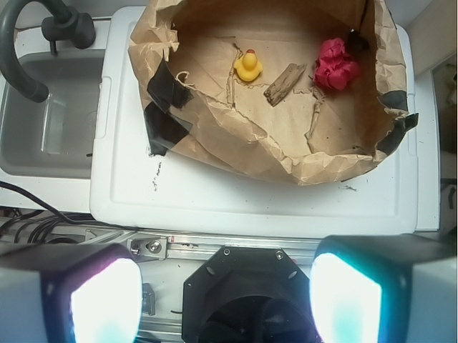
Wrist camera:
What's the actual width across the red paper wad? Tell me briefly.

Around 4.8 cm across.

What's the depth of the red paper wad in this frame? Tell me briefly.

Close to 25.7 cm.

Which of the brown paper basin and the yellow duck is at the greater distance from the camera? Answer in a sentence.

That's the yellow duck.

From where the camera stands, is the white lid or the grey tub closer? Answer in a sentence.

The closer one is the white lid.

